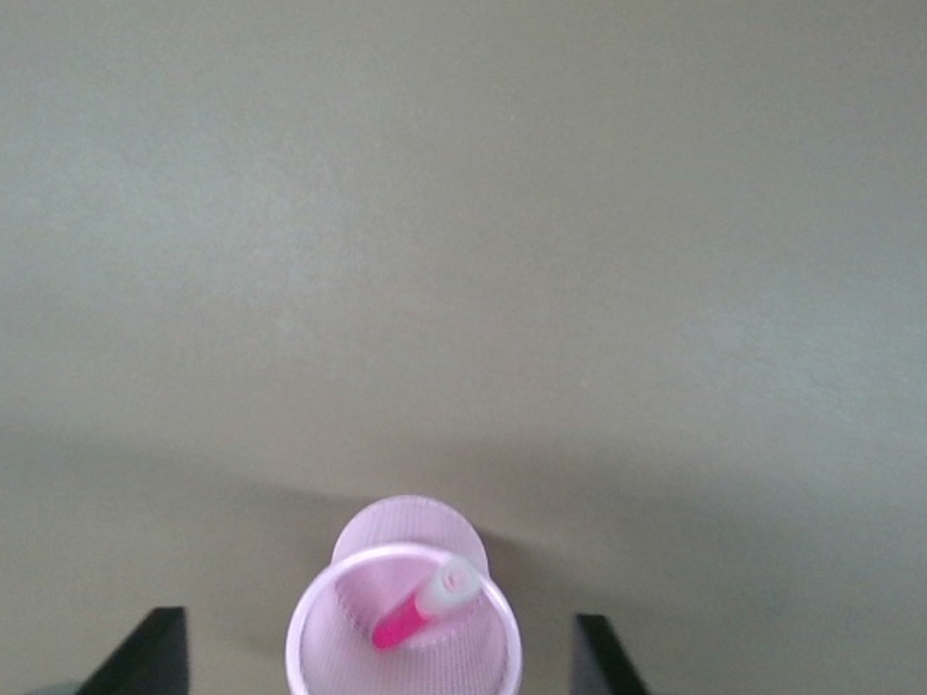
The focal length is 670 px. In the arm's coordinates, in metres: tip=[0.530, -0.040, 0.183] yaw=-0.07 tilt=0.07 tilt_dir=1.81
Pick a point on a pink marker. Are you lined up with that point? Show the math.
Pink marker: pixel (421, 611)
Going straight down, the gripper lands at: (400, 562)
Gap right in the picture ≈ 0.008 m
Gap up in the picture ≈ -0.023 m
Picture right, in the arm's axes = (cos(yaw), sin(yaw)) = (cos(-0.07), sin(-0.07)) = (0.998, -0.070)
Picture up, in the arm's axes = (-sin(yaw), cos(yaw)) = (0.070, 0.998)
Move = gap right * picture right + gap up * picture up = 0.008 * (0.998, -0.070) + (-0.023) * (0.070, 0.998) = (0.006, -0.024) m
Target = tip + move = (0.530, -0.040) + (0.006, -0.024) = (0.536, -0.064) m
Distance to move = sqrt(0.006^2 + (-0.024)^2) = 0.025 m
Lined up (within 0.02 m)? 0.025 >= 0.02, so no
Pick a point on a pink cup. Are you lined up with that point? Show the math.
Pink cup: pixel (328, 688)
Going straight down, the gripper lands at: (400, 562)
Gap right in the picture ≈ -0.033 m
Gap up in the picture ≈ -0.059 m
Picture right, in the arm's axes = (cos(yaw), sin(yaw)) = (cos(-0.07), sin(-0.07)) = (0.998, -0.070)
Picture up, in the arm's axes = (-sin(yaw), cos(yaw)) = (0.070, 0.998)
Move = gap right * picture right + gap up * picture up = -0.033 * (0.998, -0.070) + (-0.059) * (0.070, 0.998) = (-0.037, -0.057) m
Target = tip + move = (0.530, -0.040) + (-0.037, -0.057) = (0.493, -0.097) m
Distance to move = sqrt((-0.037)^2 + (-0.057)^2) = 0.068 m
Lined up (within 0.02 m)? 0.068 >= 0.02, so no
